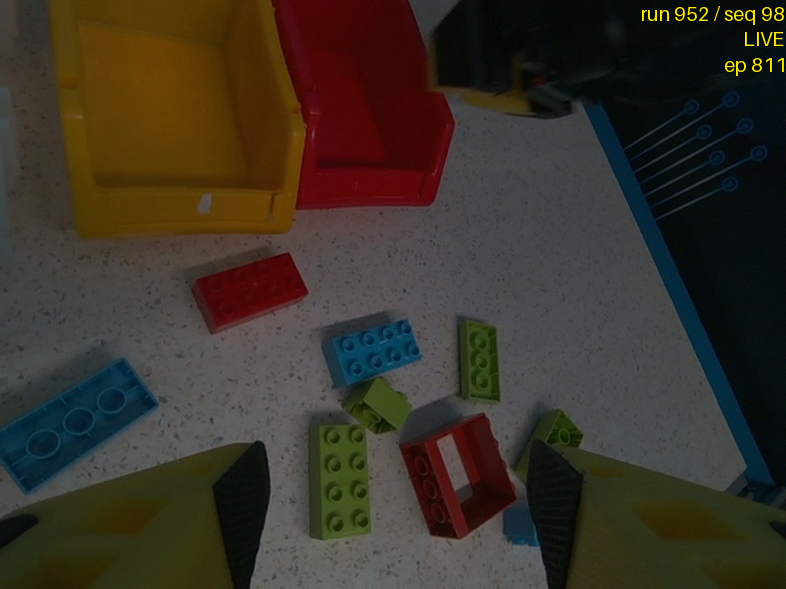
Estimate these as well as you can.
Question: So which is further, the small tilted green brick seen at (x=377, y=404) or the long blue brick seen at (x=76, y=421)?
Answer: the small tilted green brick

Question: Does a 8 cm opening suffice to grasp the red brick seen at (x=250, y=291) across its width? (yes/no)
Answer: yes

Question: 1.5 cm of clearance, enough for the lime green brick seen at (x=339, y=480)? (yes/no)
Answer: no

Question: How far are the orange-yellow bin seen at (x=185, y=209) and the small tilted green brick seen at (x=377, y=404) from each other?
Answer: 16.2 cm

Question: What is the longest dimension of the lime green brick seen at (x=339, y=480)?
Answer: 6.3 cm

